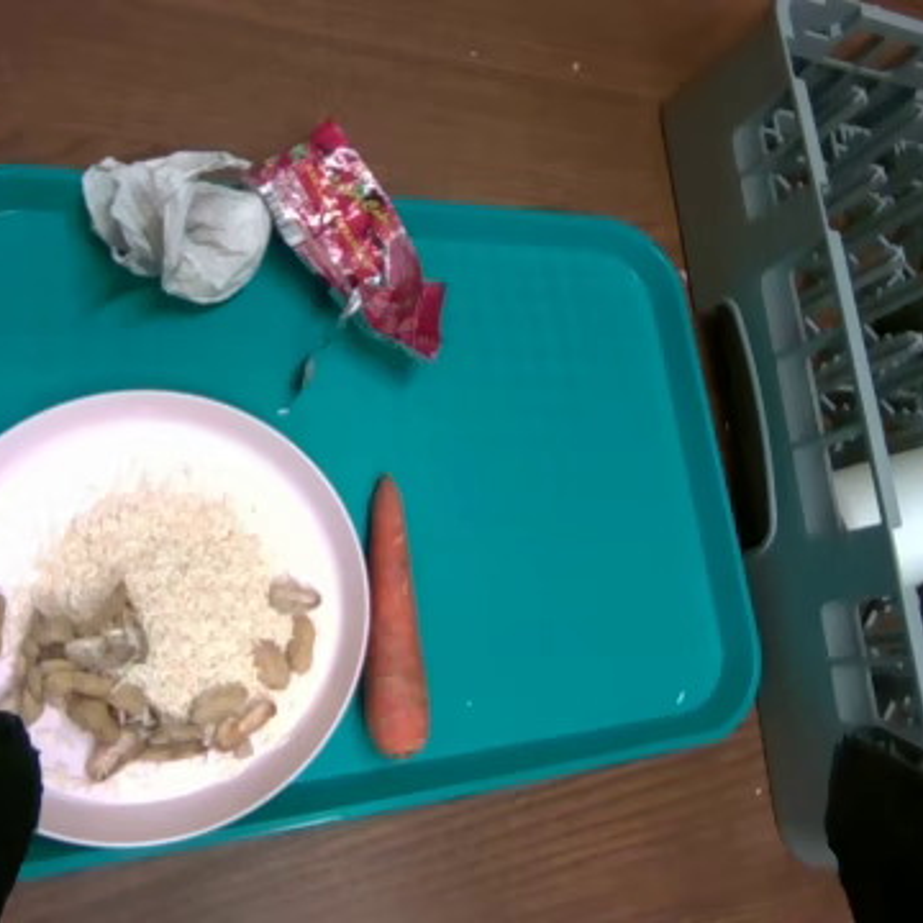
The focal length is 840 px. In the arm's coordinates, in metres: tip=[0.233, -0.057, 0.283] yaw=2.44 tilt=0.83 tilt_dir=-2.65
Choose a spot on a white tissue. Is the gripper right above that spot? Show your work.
White tissue: at (180, 226)
Where the gripper would land: (180, 727)
Offset right in the picture ≈ -0.024 m
Offset up in the picture ≈ 0.206 m
Picture right, in the arm's axes = (cos(yaw), sin(yaw)) = (cos(2.44), sin(2.44)) = (-0.764, 0.645)
Picture up, in the arm's axes = (-sin(yaw), cos(yaw)) = (-0.645, -0.764)
Move = offset right × picture right + offset up × picture up = -0.024 × (-0.764, 0.645) + 0.206 × (-0.645, -0.764) = (-0.115, -0.173) m
New position = tip + move = (0.233, -0.057) + (-0.115, -0.173) = (0.118, -0.230) m
Length of the move = √((-0.115)² + (-0.173)²) = 0.208 m
Lined up (within 0.02 m)? 0.208 ≥ 0.02, so no
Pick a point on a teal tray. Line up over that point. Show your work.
Teal tray: at (539, 437)
Where the gripper would land: (180, 727)
Offset right in the picture ≈ 0.178 m
Offset up in the picture ≈ 0.155 m
Picture right, in the arm's axes = (cos(yaw), sin(yaw)) = (cos(2.44), sin(2.44)) = (-0.764, 0.645)
Picture up, in the arm's axes = (-sin(yaw), cos(yaw)) = (-0.645, -0.764)
Move = offset right × picture right + offset up × picture up = 0.178 × (-0.764, 0.645) + 0.155 × (-0.645, -0.764) = (-0.236, -0.004) m
New position = tip + move = (0.233, -0.057) + (-0.236, -0.004) = (-0.003, -0.061) m
Length of the move = √((-0.236)² + (-0.004)²) = 0.236 m
Lined up to begin with (within 0.02 m)? 0.236 ≥ 0.02, so no
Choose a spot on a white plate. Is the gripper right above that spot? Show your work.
White plate: at (37, 475)
Where the gripper would land: (180, 727)
Offset right in the picture ≈ -0.068 m
Offset up in the picture ≈ 0.101 m
Picture right, in the arm's axes = (cos(yaw), sin(yaw)) = (cos(2.44), sin(2.44)) = (-0.764, 0.645)
Picture up, in the arm's axes = (-sin(yaw), cos(yaw)) = (-0.645, -0.764)
Move = offset right × picture right + offset up × picture up = -0.068 × (-0.764, 0.645) + 0.101 × (-0.645, -0.764) = (-0.013, -0.121) m
New position = tip + move = (0.233, -0.057) + (-0.013, -0.121) = (0.220, -0.178) m
Length of the move = √((-0.013)² + (-0.121)²) = 0.122 m
Lined up (within 0.02 m)? 0.122 ≥ 0.02, so no
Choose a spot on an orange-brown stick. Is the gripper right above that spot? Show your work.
Orange-brown stick: at (396, 680)
Where the gripper would land: (180, 727)
Offset right in the picture ≈ 0.091 m
Offset up in the picture ≈ 0.021 m
Picture right, in the arm's axes = (cos(yaw), sin(yaw)) = (cos(2.44), sin(2.44)) = (-0.764, 0.645)
Picture up, in the arm's axes = (-sin(yaw), cos(yaw)) = (-0.645, -0.764)
Move = offset right × picture right + offset up × picture up = 0.091 × (-0.764, 0.645) + 0.021 × (-0.645, -0.764) = (-0.083, 0.043) m
New position = tip + move = (0.233, -0.057) + (-0.083, 0.043) = (0.150, -0.014) m
Length of the move = √((-0.083)² + 0.043²) = 0.093 m
Lined up (within 0.02 m)? 0.093 ≥ 0.02, so no
